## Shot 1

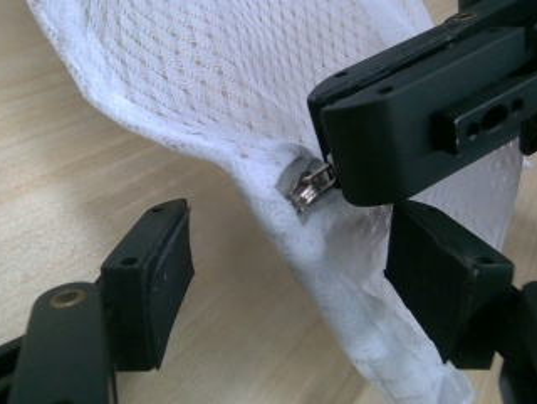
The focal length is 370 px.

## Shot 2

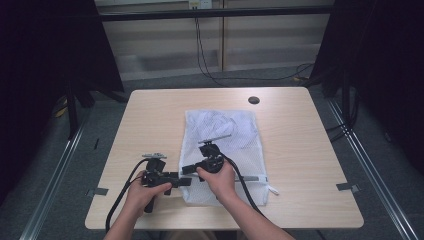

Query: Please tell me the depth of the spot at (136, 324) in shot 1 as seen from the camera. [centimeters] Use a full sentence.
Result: Judging by eye, the spot at (136, 324) in shot 1 is 6.7 cm from the camera.
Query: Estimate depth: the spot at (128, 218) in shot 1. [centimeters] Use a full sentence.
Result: Along the camera's viewing axis, the spot at (128, 218) in shot 1 is 10.9 cm out.
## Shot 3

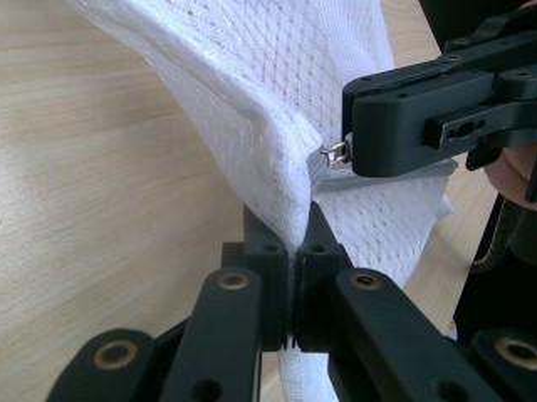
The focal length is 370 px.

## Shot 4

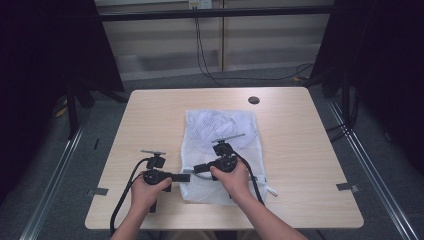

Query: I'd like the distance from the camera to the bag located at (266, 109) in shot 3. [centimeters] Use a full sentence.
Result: Judging by eye, the bag located at (266, 109) in shot 3 is 8.8 cm from the camera.
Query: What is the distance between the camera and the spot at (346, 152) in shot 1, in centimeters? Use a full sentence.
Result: The camera sees the spot at (346, 152) in shot 1 at a depth of 8.0 cm.
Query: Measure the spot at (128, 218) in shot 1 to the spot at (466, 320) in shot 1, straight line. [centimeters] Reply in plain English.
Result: Straight-line distance, the spot at (128, 218) in shot 1 to the spot at (466, 320) in shot 1: 9.1 cm.
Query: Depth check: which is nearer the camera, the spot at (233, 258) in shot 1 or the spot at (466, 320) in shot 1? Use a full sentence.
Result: Checking the spot at (233, 258) in shot 1 against the spot at (466, 320) in shot 1, the one with less depth is the spot at (466, 320) in shot 1.
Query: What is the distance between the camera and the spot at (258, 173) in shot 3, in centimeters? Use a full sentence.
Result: The spot at (258, 173) in shot 3 sits 9.3 cm from the camera.
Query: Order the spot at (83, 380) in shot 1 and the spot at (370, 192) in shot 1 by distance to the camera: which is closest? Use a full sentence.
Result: Looking at the spot at (83, 380) in shot 1 and the spot at (370, 192) in shot 1, the camera sits closer to the spot at (83, 380) in shot 1.
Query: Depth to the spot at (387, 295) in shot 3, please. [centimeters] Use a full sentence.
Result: In camera coordinates, the spot at (387, 295) in shot 3 has a depth of 6.8 cm.
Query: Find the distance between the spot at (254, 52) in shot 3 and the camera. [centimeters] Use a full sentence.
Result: Relative to the camera, the spot at (254, 52) in shot 3 sits at a depth of 16.4 cm.
